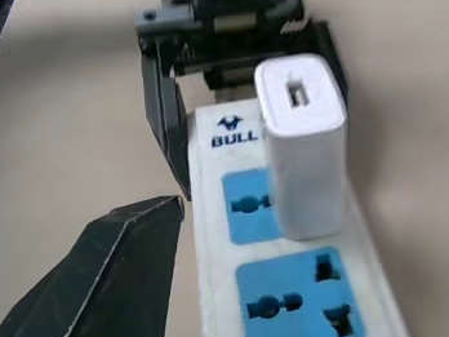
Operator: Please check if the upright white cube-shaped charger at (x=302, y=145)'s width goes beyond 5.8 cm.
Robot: nope
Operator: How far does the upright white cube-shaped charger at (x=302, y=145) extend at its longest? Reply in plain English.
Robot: 6.3 cm or so.
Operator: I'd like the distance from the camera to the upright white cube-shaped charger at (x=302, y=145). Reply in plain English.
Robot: It's about 15.5 cm away.
